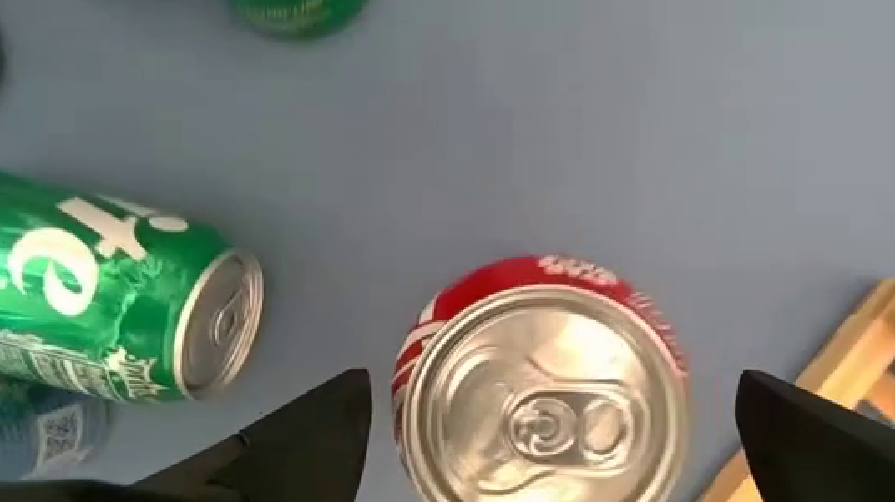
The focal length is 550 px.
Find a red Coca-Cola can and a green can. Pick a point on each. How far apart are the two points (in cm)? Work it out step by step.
Red Coca-Cola can: pixel (541, 381), depth ≈ 10.3 cm
Green can: pixel (114, 291), depth ≈ 15.2 cm
Gap across the image ≈ 11.8 cm
Depth gap = 15.2 - 10.3 = 4.9 cm
Total distance = √(gap across the image² + depth gap²) = √(11.8² + 4.9²) = 12.8 cm
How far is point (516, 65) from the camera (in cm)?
20.9
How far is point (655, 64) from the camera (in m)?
0.211
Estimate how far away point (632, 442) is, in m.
0.105
